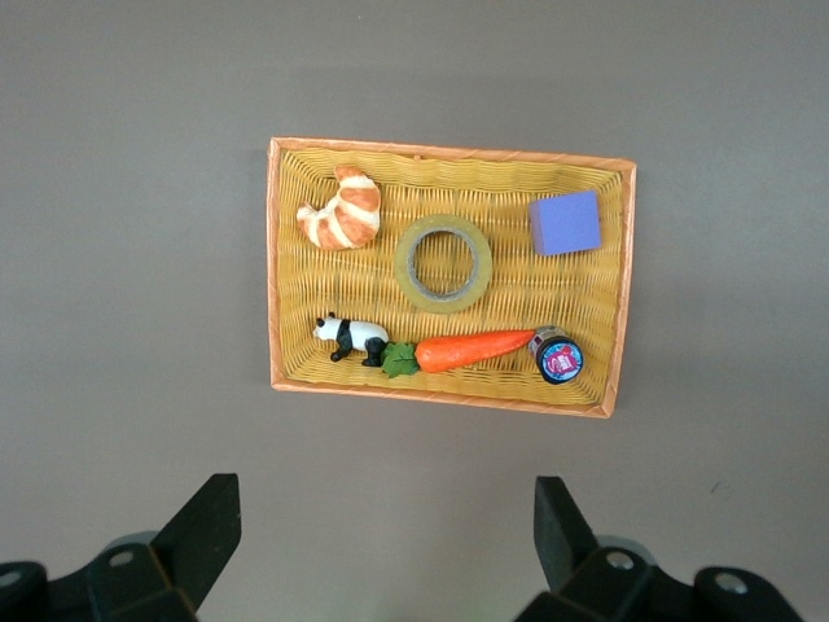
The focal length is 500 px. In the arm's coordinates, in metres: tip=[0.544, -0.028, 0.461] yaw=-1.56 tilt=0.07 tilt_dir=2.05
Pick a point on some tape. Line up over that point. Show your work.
Tape: at (456, 301)
Where the gripper would land: (433, 322)
Gap right in the image ≈ 0.028 m
Gap up in the image ≈ 0.030 m
Image right, in the arm's axes = (cos(yaw), sin(yaw)) = (cos(-1.56), sin(-1.56)) = (0.011, -1.000)
Image up, in the arm's axes = (-sin(yaw), cos(yaw)) = (1.000, 0.011)
Move = gap right × image right + gap up × image up = 0.028 × (0.011, -1.000) + 0.030 × (1.000, 0.011) = (0.030, -0.028) m
Target = tip + move = (0.544, -0.028) + (0.030, -0.028) = (0.574, -0.056) m
Distance to move = √(0.030² + (-0.028)²) = 0.041 m
Already lined up (within 0.02 m)? 0.041 ≥ 0.02, so no
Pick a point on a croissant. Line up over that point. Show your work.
Croissant: at (346, 223)
Where the gripper would land: (433, 322)
Gap right in the image ≈ -0.094 m
Gap up in the image ≈ 0.119 m
Image right, in the arm's axes = (cos(yaw), sin(yaw)) = (cos(-1.56), sin(-1.56)) = (0.011, -1.000)
Image up, in the arm's axes = (-sin(yaw), cos(yaw)) = (1.000, 0.011)
Move = gap right × image right + gap up × image up = -0.094 × (0.011, -1.000) + 0.119 × (1.000, 0.011) = (0.118, 0.095) m
Target = tip + move = (0.544, -0.028) + (0.118, 0.095) = (0.662, 0.067) m
Distance to move = √(0.118² + 0.095²) = 0.151 m
Already lined up (within 0.02 m)? 0.151 ≥ 0.02, so no
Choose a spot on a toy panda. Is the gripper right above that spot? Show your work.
Toy panda: at (352, 336)
Where the gripper would land: (433, 322)
Gap right in the image ≈ -0.095 m
Gap up in the image ≈ -0.012 m
Image right, in the arm's axes = (cos(yaw), sin(yaw)) = (cos(-1.56), sin(-1.56)) = (0.011, -1.000)
Image up, in the arm's axes = (-sin(yaw), cos(yaw)) = (1.000, 0.011)
Move = gap right × image right + gap up × image up = -0.095 × (0.011, -1.000) + (-0.012) × (1.000, 0.011) = (-0.013, 0.095) m
Target = tip + move = (0.544, -0.028) + (-0.013, 0.095) = (0.531, 0.067) m
Distance to move = √((-0.013)² + 0.095²) = 0.096 m
Lined up (within 0.02 m)? 0.096 ≥ 0.02, so no
